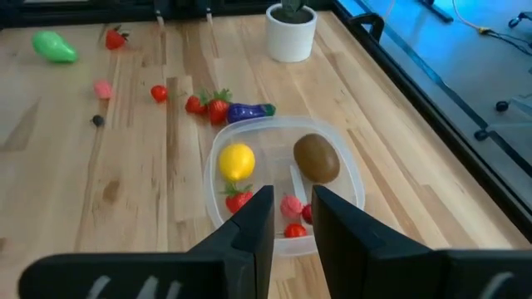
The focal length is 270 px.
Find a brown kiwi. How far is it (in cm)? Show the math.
Position in the image: (317, 158)
Opposite edges: (305, 135), (329, 182)
Span in the image = √((329 − 305)² + (182 − 135)²) = 53 px
True span ≈ 6.6 cm
Depth = focal length × true span ÷ span in the image = 270 × 6.6 ÷ 53 = 33.6 cm
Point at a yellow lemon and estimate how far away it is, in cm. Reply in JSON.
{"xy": [235, 160], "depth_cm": 32.7}
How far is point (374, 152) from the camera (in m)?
0.397
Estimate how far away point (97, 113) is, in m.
0.410
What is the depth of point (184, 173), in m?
0.351
